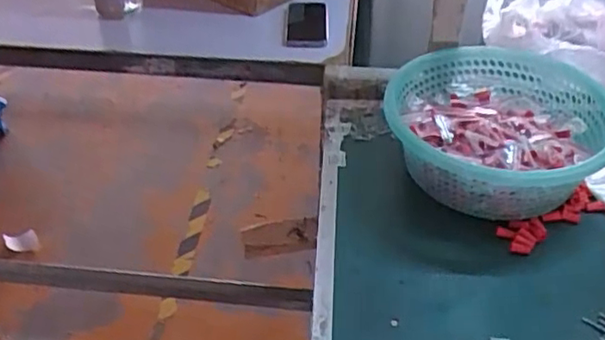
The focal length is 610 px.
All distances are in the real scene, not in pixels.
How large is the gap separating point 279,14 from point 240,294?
65.8cm

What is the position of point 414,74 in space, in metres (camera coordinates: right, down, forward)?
(0.155, -0.132, 0.845)

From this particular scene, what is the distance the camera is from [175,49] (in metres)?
1.029

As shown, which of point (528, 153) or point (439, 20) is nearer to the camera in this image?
point (528, 153)

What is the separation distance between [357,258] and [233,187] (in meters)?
1.256

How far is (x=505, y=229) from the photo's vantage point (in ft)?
2.305

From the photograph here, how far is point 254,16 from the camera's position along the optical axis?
3.651 feet

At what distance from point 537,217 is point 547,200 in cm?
3.1

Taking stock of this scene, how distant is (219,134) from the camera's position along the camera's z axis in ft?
6.912

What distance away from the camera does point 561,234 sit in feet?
2.316

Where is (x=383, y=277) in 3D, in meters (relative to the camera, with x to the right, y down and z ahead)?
(0.088, 0.117, 0.667)

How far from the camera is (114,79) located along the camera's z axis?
2.091 meters

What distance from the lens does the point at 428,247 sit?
0.697m

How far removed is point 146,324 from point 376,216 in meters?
0.952

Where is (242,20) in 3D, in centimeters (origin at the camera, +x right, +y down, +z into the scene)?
(-11.0, -27.5, 111.8)

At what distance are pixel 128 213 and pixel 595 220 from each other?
146.2 centimetres

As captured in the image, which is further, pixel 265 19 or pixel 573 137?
pixel 265 19

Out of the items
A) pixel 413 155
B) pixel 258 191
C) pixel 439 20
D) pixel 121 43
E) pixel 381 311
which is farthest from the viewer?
pixel 258 191

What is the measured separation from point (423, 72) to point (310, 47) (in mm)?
247

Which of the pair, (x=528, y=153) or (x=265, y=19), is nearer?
(x=528, y=153)

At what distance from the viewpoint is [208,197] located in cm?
183.9

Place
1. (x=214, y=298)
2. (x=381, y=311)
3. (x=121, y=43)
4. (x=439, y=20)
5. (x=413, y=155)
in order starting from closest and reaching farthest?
1. (x=381, y=311)
2. (x=413, y=155)
3. (x=439, y=20)
4. (x=121, y=43)
5. (x=214, y=298)

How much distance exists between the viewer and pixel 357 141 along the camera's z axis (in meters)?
0.852
